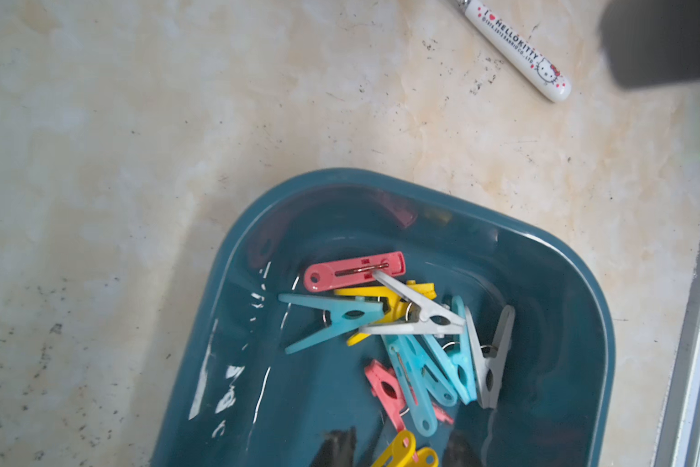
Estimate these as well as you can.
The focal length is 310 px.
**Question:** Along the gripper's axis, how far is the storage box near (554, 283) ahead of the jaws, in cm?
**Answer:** 5.9 cm

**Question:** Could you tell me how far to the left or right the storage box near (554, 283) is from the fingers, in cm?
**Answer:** right 7.7 cm

